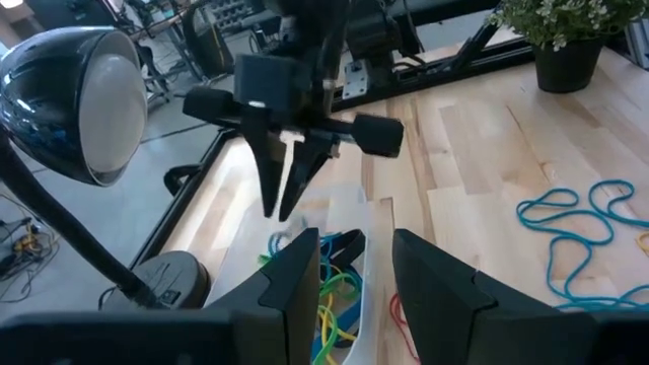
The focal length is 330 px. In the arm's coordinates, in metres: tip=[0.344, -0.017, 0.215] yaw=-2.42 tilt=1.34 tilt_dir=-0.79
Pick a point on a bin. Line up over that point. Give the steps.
Bin: pixel (354, 279)
Spot straight below the gripper: below the picture
Gap right in the picture: about -0.036 m
Gap up in the picture: about 0.141 m
Picture right, in the arm's axes = (cos(yaw), sin(yaw)) = (cos(-2.42), sin(-2.42)) = (-0.751, -0.661)
Picture up, in the arm's axes = (-sin(yaw), cos(yaw)) = (0.661, -0.751)
Move = gap right * picture right + gap up * picture up = -0.036 * (-0.751, -0.661) + 0.141 * (0.661, -0.751) = (0.120, -0.082) m
New position = tip + move = (0.344, -0.017) + (0.120, -0.082) = (0.464, -0.099) m
Distance to move = sqrt(0.120^2 + (-0.082)^2) = 0.145 m
Lined up before moving (within 0.02 m)? 0.145 >= 0.02, so no
